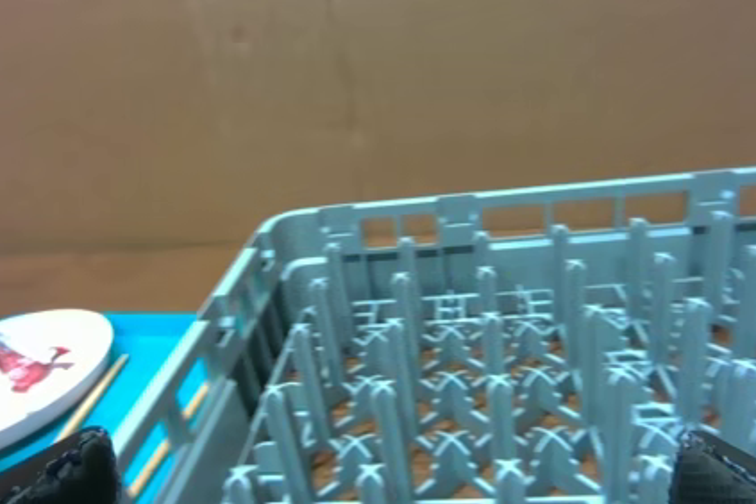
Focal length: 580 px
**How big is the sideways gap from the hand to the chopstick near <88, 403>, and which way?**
Left 22.5 centimeters.

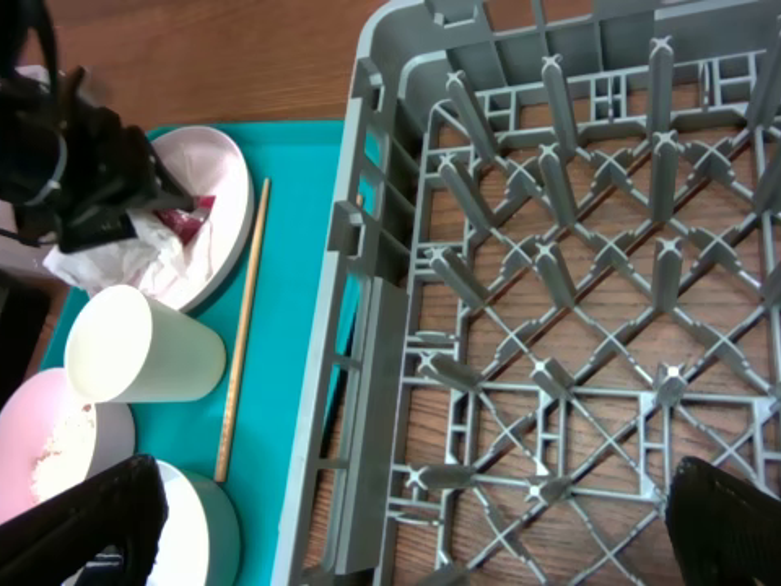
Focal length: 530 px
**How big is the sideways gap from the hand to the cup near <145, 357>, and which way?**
Left 16.7 centimeters.

